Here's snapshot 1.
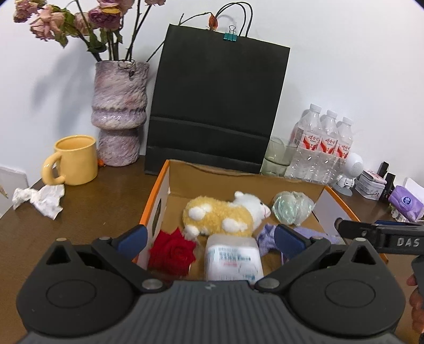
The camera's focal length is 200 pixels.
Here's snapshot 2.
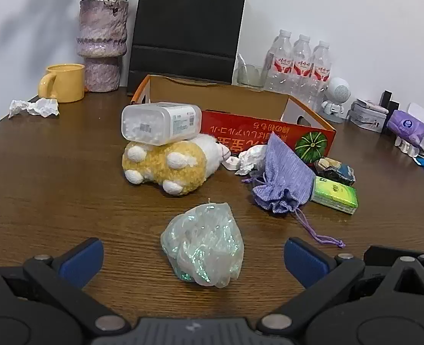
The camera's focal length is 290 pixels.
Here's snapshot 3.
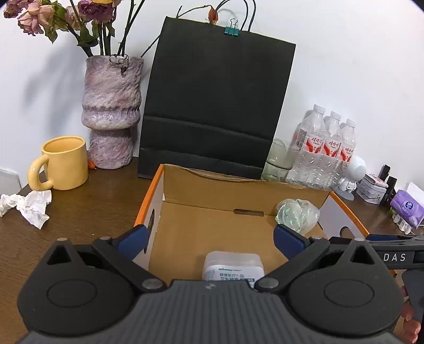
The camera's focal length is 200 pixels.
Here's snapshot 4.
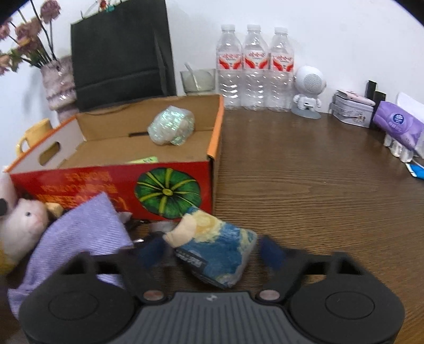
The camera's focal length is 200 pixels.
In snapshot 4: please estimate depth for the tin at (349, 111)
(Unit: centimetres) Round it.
Roughly 39 cm.
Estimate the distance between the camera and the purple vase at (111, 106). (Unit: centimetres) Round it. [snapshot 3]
Looks like 32 cm.
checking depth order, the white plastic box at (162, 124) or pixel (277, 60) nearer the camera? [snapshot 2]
The white plastic box at (162, 124).
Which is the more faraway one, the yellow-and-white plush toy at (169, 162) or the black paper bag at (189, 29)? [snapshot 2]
The black paper bag is further away.
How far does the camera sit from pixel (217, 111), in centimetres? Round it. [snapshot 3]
35 cm or so.
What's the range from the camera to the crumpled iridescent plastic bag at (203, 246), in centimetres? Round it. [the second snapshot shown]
21 cm or so.
